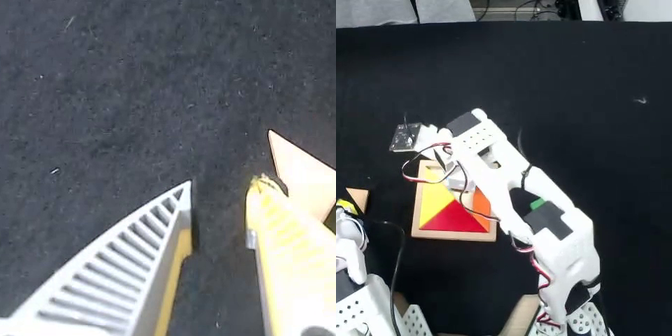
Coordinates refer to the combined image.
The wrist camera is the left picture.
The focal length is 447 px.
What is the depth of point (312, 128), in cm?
18.1
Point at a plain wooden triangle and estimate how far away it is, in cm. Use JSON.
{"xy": [308, 177], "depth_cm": 16.5}
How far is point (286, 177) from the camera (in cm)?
16.5
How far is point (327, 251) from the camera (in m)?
0.098
